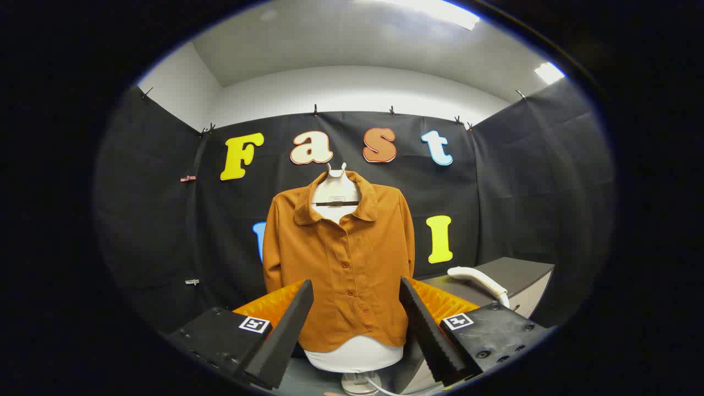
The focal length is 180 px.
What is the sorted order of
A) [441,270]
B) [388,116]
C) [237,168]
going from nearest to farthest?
1. [237,168]
2. [441,270]
3. [388,116]

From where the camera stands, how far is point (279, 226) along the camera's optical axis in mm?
472

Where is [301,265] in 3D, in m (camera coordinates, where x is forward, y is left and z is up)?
(0.443, 0.145, -0.186)

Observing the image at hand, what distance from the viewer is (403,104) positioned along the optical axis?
3.761 ft

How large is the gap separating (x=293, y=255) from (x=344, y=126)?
895 mm

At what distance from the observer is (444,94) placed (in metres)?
1.26

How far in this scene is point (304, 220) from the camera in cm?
47.3

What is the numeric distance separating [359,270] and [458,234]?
33.53 inches

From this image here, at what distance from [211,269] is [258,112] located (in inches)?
47.79

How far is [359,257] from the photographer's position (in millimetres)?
465

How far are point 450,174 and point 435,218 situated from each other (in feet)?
1.15

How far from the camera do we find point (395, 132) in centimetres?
103.3

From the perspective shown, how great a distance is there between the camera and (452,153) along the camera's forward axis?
41.88 inches

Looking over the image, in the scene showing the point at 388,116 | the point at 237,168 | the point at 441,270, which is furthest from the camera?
the point at 388,116

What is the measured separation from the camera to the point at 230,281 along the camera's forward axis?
0.74 metres

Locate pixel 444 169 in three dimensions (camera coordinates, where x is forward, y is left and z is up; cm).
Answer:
(103.6, -56.5, 26.7)

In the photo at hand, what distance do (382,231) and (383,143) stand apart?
725mm

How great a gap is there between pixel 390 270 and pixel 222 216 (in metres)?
0.90

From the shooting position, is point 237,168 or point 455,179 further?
point 455,179

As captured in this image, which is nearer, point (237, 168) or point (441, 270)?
point (237, 168)

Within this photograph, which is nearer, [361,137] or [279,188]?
[279,188]

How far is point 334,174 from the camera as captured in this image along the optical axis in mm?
531

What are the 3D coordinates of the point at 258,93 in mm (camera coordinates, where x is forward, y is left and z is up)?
(1017, 783, 1034)
